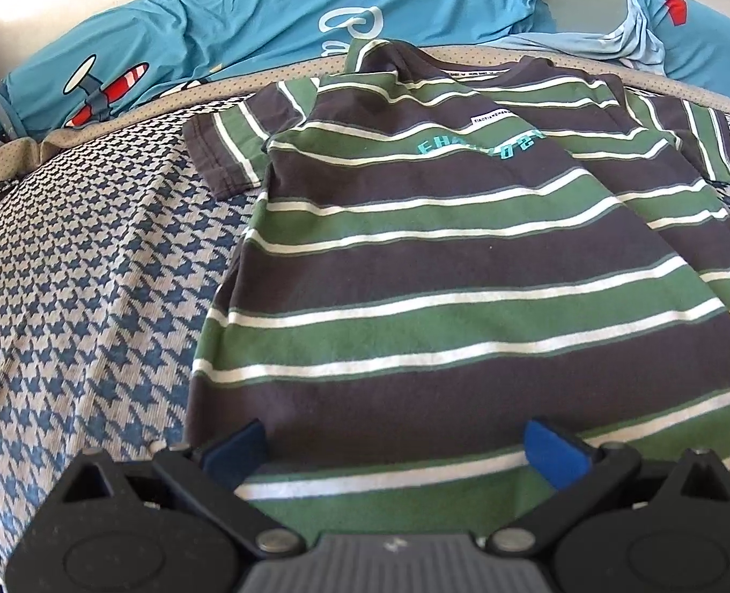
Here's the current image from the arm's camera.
> Range to point 76,156, in inches? Just the number.
15.6
> Give me the range from the camera to point 95,276. Measure in inches. Just the number.
9.7
> How do point 469,74 and point 181,430 compare, which is closer to the camera?
point 181,430
> How far away from the viewer does point 719,214 sit, in inches? Just the number.
8.3
> How long would a straight line from point 469,74 to point 95,276 be, in inches? Just the number.
15.7
> What is the distance between point 720,176 and point 719,214, measured point to point, in inches? Just the number.
3.9
> How far is point 720,176 from me, looking through this camera, in inches? Just the number.
10.1
> What's the z-distance of point 358,236 from the camera, in inches? Just the number.
9.1
